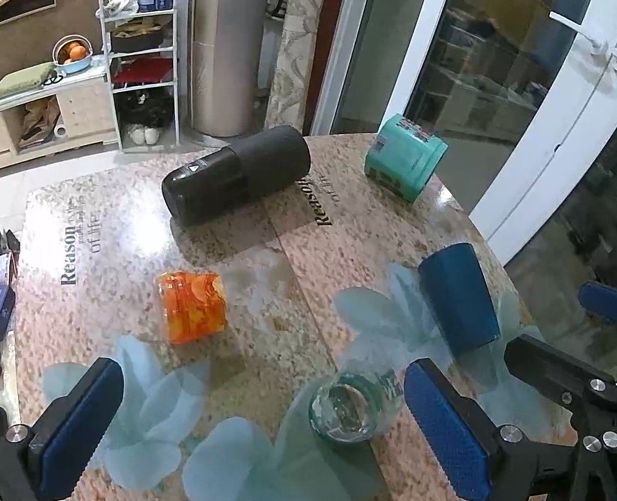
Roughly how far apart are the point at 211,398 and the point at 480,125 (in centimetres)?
281.8

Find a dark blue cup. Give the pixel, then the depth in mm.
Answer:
[460,299], 340 mm

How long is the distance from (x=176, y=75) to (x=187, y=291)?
1426 millimetres

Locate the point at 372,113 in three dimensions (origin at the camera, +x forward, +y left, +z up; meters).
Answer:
(1.750, -0.371, 0.763)

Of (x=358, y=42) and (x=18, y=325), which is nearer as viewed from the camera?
(x=18, y=325)

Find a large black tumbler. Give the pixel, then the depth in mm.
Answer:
(235, 173), 363 mm

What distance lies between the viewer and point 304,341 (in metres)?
0.33

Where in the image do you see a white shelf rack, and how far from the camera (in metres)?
(139, 66), 1.345 metres

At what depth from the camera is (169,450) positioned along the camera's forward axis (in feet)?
0.78

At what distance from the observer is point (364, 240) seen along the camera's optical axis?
432 mm

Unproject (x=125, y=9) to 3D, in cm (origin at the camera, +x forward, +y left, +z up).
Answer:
(95.5, 70.1, 100.6)

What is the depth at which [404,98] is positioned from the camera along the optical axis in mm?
1057

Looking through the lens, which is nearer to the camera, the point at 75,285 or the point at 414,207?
the point at 75,285

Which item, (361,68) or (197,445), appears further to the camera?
(361,68)

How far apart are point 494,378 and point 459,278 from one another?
14.2cm

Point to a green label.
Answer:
(388, 387)

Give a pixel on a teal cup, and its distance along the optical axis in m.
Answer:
[405, 157], 0.437 m

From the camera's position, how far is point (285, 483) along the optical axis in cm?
24.4

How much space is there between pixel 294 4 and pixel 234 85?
0.52 m

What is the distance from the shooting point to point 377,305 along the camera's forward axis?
1.238 feet

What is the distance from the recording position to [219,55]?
51.49 inches

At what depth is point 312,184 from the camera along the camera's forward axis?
472 millimetres

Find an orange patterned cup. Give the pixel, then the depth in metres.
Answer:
(194, 306), 0.266 metres
